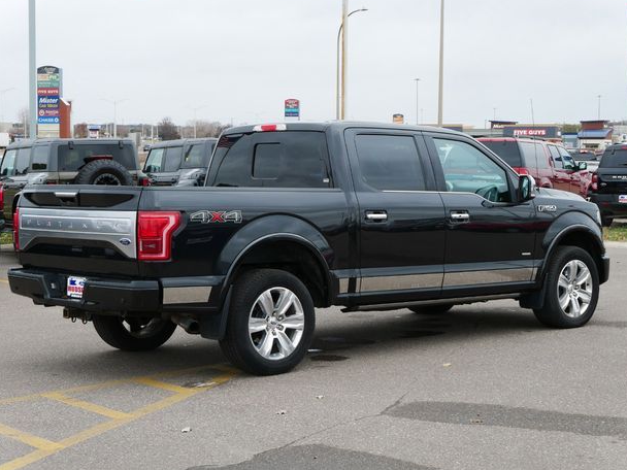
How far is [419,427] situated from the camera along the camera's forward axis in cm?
570

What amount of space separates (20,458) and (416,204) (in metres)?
4.01

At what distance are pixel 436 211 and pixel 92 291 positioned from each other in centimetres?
299

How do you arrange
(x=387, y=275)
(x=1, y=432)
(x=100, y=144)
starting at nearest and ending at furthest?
(x=1, y=432)
(x=387, y=275)
(x=100, y=144)

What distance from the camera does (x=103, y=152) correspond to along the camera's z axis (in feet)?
61.2

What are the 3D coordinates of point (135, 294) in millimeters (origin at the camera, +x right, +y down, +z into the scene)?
(-1194, 398, 6491)

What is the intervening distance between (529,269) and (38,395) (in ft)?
15.0

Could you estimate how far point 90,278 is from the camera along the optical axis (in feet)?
22.4

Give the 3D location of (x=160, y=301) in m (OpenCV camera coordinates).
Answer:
(-1.04, 0.45, 6.56)

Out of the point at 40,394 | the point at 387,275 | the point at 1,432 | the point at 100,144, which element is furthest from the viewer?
the point at 100,144

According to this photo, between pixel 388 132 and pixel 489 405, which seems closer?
pixel 489 405

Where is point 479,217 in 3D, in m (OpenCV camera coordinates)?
(1.45, -0.15, 8.46)

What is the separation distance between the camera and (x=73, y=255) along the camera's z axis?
22.9ft

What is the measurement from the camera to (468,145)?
8.73 m

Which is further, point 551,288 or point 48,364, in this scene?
point 551,288

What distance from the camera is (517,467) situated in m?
4.95

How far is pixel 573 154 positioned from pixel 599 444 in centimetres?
5648

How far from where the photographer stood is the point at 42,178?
17846mm

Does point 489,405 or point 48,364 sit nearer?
point 489,405

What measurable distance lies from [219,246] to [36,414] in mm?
1673

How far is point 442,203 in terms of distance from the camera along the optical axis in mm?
8189

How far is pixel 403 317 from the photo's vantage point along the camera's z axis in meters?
10.2

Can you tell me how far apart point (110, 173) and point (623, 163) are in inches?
442
